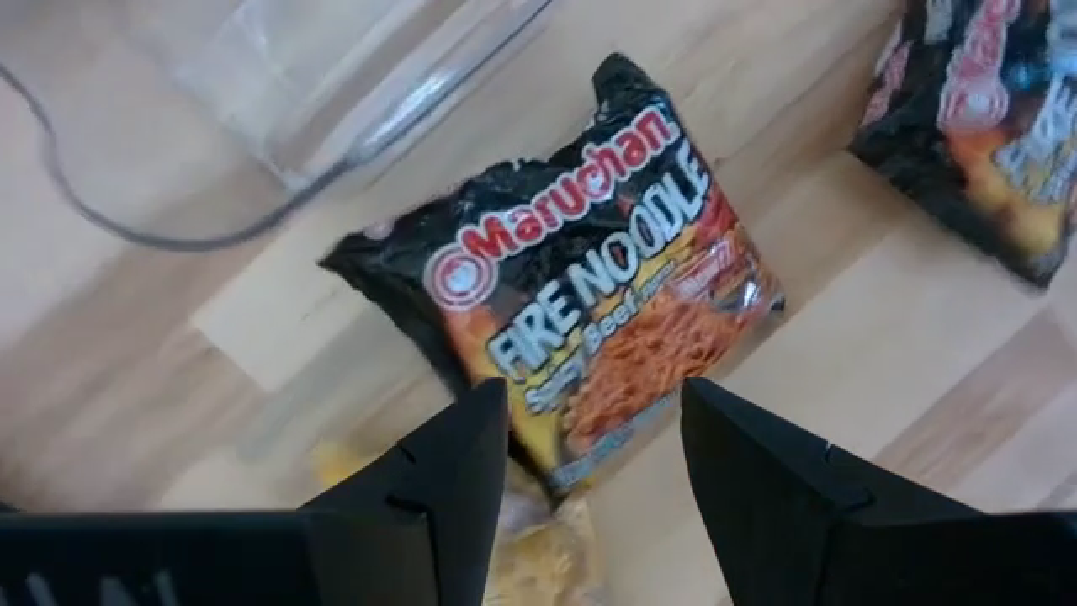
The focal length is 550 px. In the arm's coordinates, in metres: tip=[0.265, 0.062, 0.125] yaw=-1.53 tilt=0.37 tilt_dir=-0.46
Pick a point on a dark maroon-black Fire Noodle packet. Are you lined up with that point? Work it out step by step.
Dark maroon-black Fire Noodle packet: at (589, 312)
Spot straight below the gripper: (531, 358)
Error right in the picture ≈ 0.020 m
Error up in the picture ≈ 0.016 m
Picture right, in the arm's axes = (cos(yaw), sin(yaw)) = (cos(-1.53), sin(-1.53)) = (0.041, -0.999)
Picture up, in the arm's axes = (-sin(yaw), cos(yaw)) = (0.999, 0.041)
Move = error right × picture right + error up × picture up = 0.020 × (0.041, -0.999) + 0.016 × (0.999, 0.041) = (0.017, -0.019) m
Goal = tip + move = (0.265, 0.062) + (0.017, -0.019) = (0.282, 0.043) m
Length of the move = √(0.017² + (-0.019)²) = 0.025 m
Lined up (within 0.02 m)? 0.025 ≥ 0.02, so no
